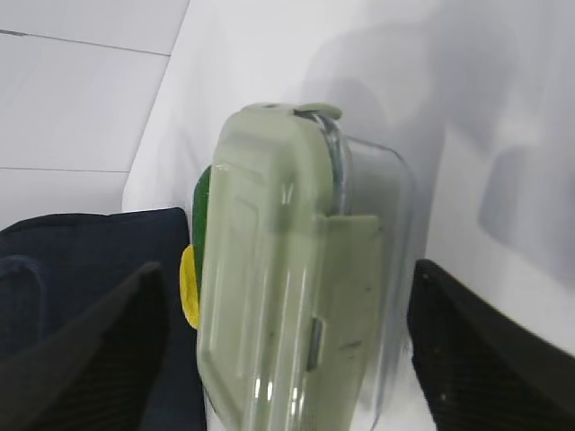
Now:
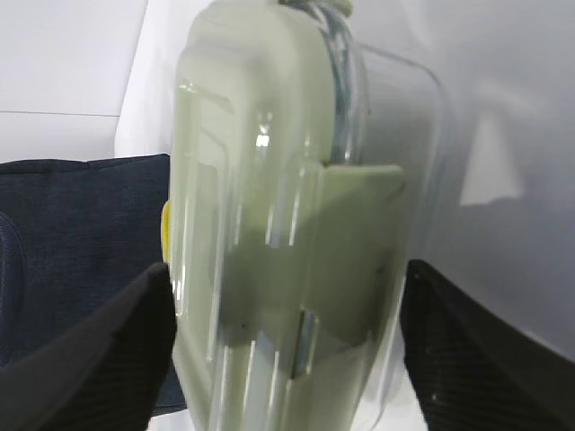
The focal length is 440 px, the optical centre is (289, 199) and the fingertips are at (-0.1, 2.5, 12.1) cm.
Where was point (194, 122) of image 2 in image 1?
[228, 192]
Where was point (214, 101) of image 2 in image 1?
[246, 178]
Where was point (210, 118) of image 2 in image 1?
[243, 189]
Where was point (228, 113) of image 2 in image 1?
[259, 185]
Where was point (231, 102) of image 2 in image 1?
[263, 178]
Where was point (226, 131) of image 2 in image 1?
[258, 197]
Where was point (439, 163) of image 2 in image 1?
[407, 215]
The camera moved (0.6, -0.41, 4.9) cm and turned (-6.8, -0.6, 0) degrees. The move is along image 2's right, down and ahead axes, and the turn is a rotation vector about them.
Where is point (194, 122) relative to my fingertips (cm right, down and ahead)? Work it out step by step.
Match in image 1: (228, 192)
Lens distortion: small
With the camera's turn undone = (228, 192) rotated by (6.8, 0.6, 0) degrees = (232, 139)
Shift in x = 232 − 194 = 38 px
Pixels from centre = 232 − 289 = -57 px
Depth = (focal length × move right − pixels from centre × move ahead) ÷ shift = (440 × 0.6 − (-57) × 4.9) ÷ 38 = (264 − (-279.3)) ÷ 38 = 543.3 ÷ 38 = 14.3 cm
Right of the camera = (x − centre x) × depth ÷ focal length = (194 − 289) × 14.3 ÷ 440 = -3.1 cm
Down from the camera = (y − centre y) × depth ÷ focal length = (122 − 199) × 14.3 ÷ 440 = -2.5 cm
Offset = (right, down, depth) − fingertips = (-3.1, -2.5, 14.3) − (-0.1, 2.5, 12.1) = (-3.0, -5.0, 2.2) cm
Is that point where the fingertips would close? no
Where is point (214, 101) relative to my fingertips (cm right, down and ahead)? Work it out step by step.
Match in image 1: (246, 178)
Lens distortion: small
With the camera's turn undone = (246, 178) rotated by (6.8, 0.6, 0) degrees = (250, 125)
Shift in x = 250 − 214 = 36 px
Pixels from centre = 250 − 289 = -39 px
Depth = (focal length × move right − pixels from centre × move ahead) ÷ shift = (440 × 0.6 − (-39) × 4.9) ÷ 36 = (264 − (-191.1)) ÷ 36 = 455.1 ÷ 36 = 12.6 cm
Right of the camera = (x − centre x) × depth ÷ focal length = (214 − 289) × 12.6 ÷ 440 = -2.1 cm
Down from the camera = (y − centre y) × depth ÷ focal length = (101 − 199) × 12.6 ÷ 440 = -2.8 cm
Offset = (right, down, depth) − fingertips = (-2.1, -2.8, 12.6) − (-0.1, 2.5, 12.1) = (-2.0, -5.3, 0.5) cm
Is that point where the fingertips would close? no
